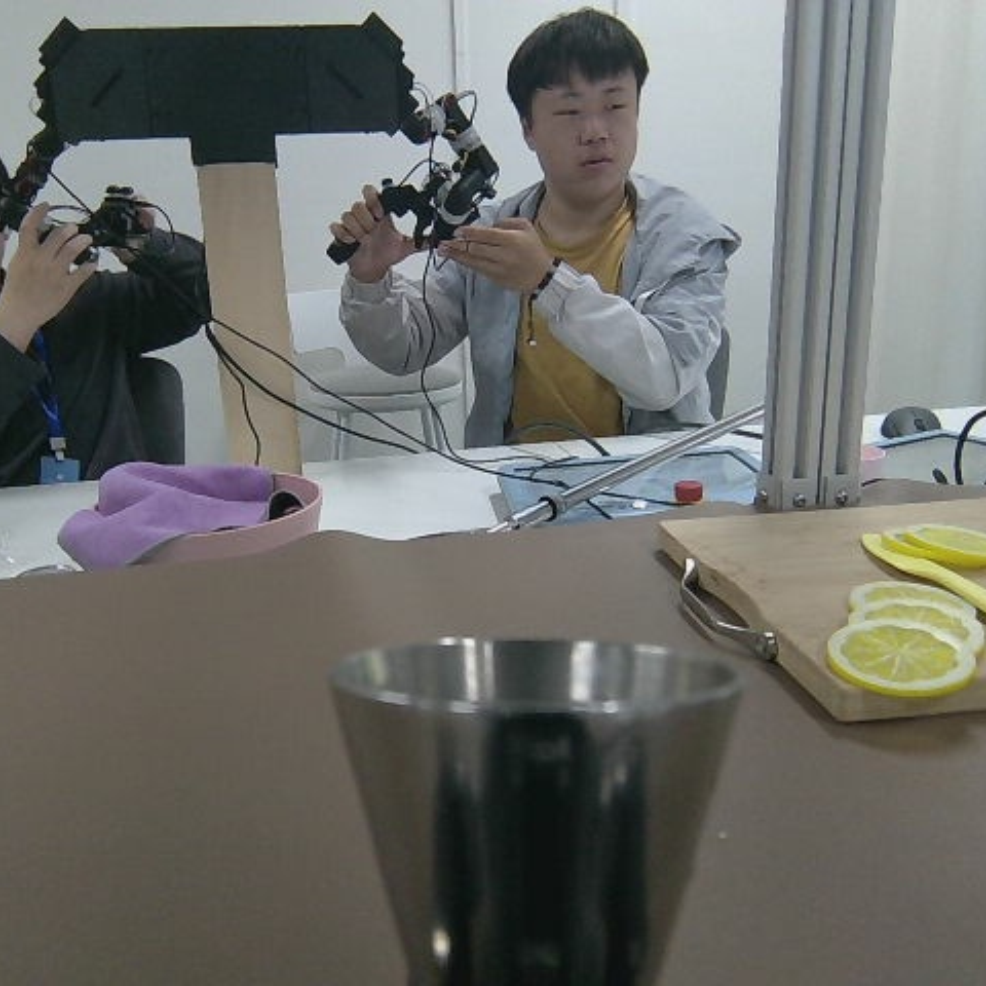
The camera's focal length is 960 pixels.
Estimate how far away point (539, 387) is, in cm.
150.6
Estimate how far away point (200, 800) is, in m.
0.376
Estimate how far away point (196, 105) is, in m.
1.124
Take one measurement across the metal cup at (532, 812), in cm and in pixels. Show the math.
Real size ≈ 7.1 cm
Endpoints: (366, 812), (703, 812)
Size in pixels = 703 - 366 = 337 px
